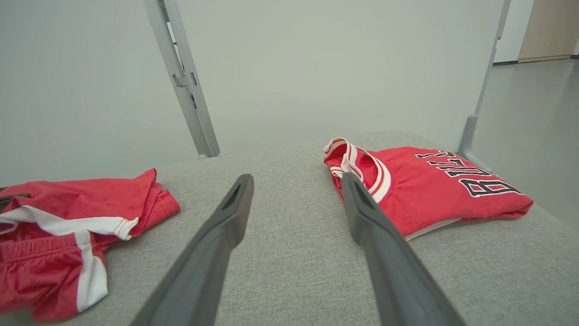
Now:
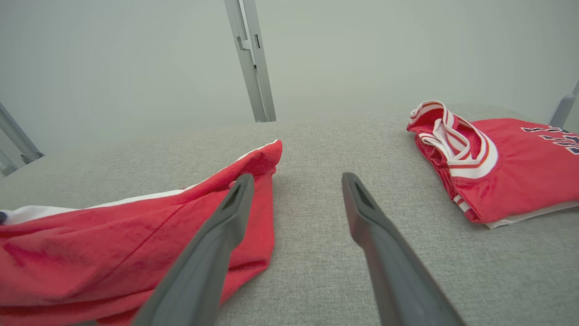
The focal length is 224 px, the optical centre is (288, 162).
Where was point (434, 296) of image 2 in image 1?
on the gripper
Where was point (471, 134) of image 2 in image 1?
[372, 164]
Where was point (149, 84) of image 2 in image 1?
[79, 123]
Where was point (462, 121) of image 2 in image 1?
[365, 153]
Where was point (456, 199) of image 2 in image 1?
hidden
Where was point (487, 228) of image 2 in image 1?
hidden
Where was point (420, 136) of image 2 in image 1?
[331, 169]
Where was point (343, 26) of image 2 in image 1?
[275, 66]
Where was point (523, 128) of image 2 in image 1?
[416, 155]
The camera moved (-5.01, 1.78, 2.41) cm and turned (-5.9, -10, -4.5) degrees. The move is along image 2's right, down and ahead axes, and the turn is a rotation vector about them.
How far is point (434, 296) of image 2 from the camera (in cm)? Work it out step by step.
In image 1: it moves with the camera, so can't triangulate
Estimated depth ≈ 5.5 cm
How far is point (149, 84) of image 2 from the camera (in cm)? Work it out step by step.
In image 1: (79, 123)
Lens distortion: too large to triangulate
Estimated depth ≈ 72.9 cm
